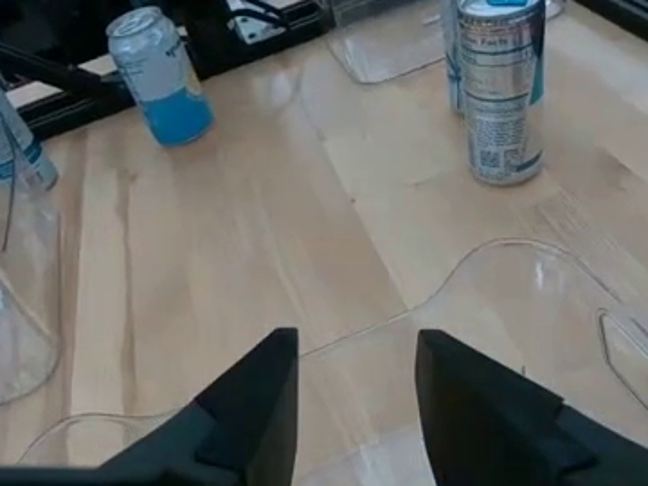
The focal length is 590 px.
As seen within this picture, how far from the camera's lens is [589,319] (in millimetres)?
344

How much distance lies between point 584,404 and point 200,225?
318 millimetres

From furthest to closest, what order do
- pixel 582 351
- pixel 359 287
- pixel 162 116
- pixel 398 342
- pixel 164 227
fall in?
1. pixel 162 116
2. pixel 164 227
3. pixel 359 287
4. pixel 398 342
5. pixel 582 351

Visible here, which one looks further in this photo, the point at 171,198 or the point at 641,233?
the point at 171,198

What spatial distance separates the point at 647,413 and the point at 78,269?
424 mm

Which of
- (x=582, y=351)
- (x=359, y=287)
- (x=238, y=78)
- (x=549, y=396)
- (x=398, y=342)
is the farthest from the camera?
(x=238, y=78)

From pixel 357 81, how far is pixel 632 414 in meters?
0.407

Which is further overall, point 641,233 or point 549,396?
point 641,233

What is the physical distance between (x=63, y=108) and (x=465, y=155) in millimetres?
483

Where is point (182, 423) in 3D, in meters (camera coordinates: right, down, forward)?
(-0.017, 0.021, 0.067)

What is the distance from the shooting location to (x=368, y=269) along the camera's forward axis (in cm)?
41.2

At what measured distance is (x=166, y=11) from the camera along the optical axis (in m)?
0.623

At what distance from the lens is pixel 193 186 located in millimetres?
535

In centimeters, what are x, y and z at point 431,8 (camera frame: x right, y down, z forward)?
(12.1, -26.7, 66.5)

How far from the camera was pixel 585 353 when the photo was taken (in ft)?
1.081

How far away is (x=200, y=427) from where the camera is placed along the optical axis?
0.219 feet

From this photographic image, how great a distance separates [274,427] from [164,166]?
1.738ft

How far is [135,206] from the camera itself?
53.3 cm

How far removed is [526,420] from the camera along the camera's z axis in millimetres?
70

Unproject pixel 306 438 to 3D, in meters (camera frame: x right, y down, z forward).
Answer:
(-0.010, 0.111, 0.331)

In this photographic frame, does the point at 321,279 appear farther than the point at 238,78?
No

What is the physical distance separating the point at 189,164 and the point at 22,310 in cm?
21.9

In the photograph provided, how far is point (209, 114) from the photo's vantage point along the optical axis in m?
0.597
